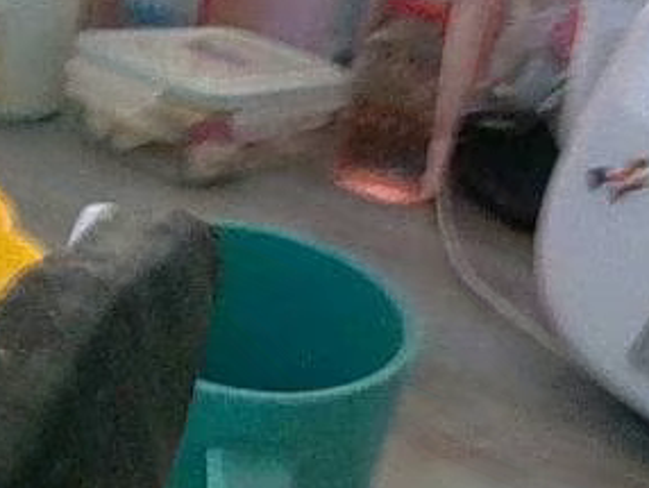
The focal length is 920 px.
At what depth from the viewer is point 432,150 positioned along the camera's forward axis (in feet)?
1.838

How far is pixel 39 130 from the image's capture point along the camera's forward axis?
0.549 metres

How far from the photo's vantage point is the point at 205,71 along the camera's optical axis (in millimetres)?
520

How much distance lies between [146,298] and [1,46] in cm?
47.6

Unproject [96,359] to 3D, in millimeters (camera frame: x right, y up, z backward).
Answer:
(-17, -9, -72)

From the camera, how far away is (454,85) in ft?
1.796

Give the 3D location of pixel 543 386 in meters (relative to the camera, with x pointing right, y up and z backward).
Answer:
(0.095, -0.062, -0.393)

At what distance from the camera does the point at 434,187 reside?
572 millimetres

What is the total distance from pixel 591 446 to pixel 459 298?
0.120m

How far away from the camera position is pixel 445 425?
0.353 metres

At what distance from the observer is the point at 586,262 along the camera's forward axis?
1.265 feet

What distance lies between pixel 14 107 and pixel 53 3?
0.062 meters

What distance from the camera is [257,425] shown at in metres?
0.173

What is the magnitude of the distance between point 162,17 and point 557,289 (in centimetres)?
35.0

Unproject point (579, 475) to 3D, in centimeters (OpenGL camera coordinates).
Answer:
(9.5, -8.6, -33.8)

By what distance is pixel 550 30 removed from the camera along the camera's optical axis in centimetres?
59.8
